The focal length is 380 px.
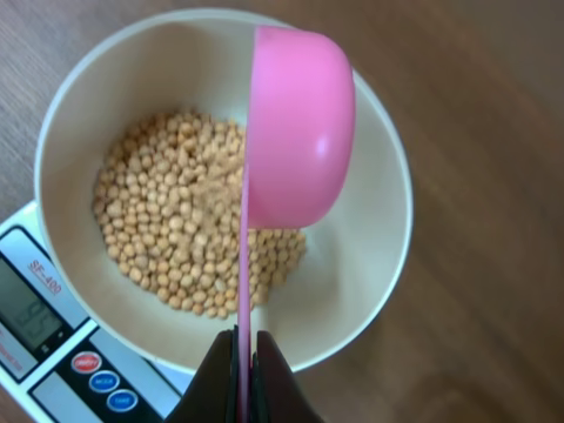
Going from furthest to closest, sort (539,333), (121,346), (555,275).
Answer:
(555,275)
(539,333)
(121,346)

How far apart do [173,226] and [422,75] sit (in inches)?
11.20

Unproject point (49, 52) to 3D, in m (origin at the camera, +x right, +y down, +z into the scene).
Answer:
(-0.162, -0.112, 0.250)

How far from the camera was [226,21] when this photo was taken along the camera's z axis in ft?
0.601

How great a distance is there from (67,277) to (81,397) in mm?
104

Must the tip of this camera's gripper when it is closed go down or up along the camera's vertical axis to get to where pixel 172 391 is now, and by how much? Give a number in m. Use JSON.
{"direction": "down", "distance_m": 0.066}

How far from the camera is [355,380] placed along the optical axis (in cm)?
26.7

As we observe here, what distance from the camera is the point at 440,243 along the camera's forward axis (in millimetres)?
320

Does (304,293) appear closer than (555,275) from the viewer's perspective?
Yes

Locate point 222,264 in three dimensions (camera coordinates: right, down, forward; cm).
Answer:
(-3.1, 2.8, 19.8)

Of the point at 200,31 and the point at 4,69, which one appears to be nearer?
the point at 200,31

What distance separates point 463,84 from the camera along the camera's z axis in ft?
1.238

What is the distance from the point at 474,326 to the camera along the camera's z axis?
0.312 m

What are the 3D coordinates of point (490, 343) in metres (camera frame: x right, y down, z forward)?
(0.162, 0.103, 0.313)

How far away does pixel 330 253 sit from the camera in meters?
0.221

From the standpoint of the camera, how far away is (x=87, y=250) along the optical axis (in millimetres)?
167

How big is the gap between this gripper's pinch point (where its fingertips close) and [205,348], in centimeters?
7.9

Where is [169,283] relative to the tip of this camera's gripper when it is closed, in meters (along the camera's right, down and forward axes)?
(-0.047, 0.001, 0.092)

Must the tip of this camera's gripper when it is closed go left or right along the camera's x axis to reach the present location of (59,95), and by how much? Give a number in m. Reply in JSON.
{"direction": "left", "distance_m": 0.081}

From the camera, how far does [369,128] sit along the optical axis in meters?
0.202

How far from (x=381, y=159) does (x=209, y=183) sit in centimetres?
9.0

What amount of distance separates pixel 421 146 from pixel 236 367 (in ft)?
1.009

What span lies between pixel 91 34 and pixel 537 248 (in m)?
0.407

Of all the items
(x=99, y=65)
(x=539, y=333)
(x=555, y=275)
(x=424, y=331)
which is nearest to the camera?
(x=99, y=65)

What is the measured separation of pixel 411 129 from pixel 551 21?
162mm

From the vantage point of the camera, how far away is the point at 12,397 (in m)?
0.187

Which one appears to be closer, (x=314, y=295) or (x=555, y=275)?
(x=314, y=295)
